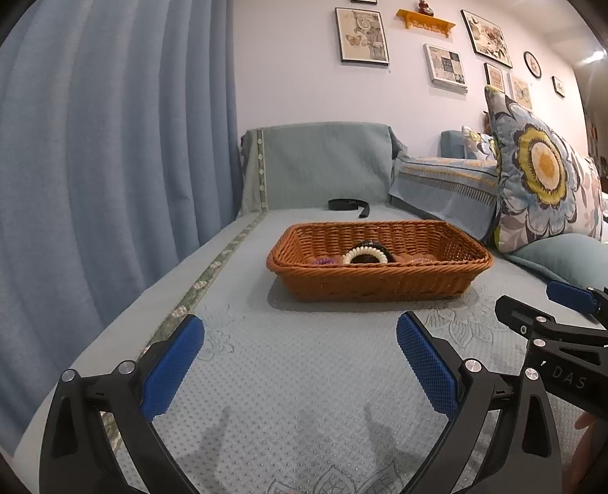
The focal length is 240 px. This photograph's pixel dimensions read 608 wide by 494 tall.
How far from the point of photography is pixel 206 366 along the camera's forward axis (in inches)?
7.93

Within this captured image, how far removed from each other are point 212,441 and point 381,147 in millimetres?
1301

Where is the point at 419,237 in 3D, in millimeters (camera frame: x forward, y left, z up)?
(398, -207, 16)

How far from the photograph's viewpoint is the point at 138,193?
1.639 ft

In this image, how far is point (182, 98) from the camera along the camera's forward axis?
60.0 centimetres

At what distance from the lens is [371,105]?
47.53 inches

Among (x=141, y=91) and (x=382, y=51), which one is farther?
(x=382, y=51)

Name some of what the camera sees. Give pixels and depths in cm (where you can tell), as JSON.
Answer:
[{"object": "white bead bracelet", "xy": [367, 255]}, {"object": "blue curtain", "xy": [105, 166], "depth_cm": 34.2}, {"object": "orange wicker basket", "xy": [380, 281], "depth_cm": 26.4}, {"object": "black strap", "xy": [348, 205], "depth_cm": 104.9}]

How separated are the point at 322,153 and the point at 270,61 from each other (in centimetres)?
71.0

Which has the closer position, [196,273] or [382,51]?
[196,273]

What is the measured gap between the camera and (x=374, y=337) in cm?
22.7

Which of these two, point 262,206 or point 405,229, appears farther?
point 262,206

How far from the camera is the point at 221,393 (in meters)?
0.17

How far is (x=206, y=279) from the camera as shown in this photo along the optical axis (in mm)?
400

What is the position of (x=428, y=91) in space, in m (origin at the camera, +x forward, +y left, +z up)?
(1.158, -0.796, 0.991)

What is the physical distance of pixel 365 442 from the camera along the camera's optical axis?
120mm

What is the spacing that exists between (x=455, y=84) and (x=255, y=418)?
6.121ft

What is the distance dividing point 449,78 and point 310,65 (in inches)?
36.70
